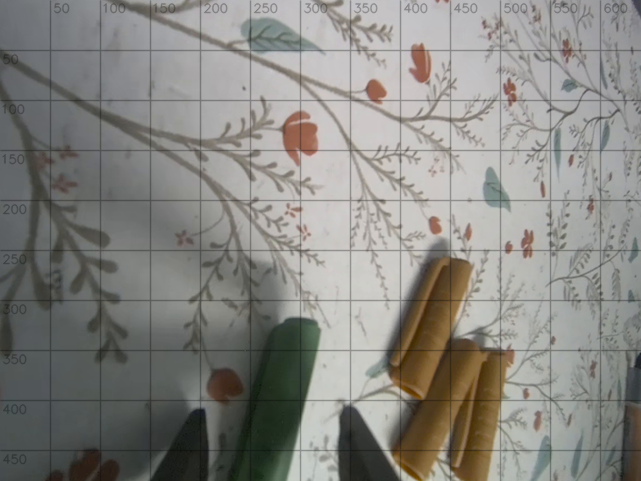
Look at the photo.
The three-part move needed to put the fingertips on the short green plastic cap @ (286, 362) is 0 cm to the right, 1 cm up and 1 cm forward.
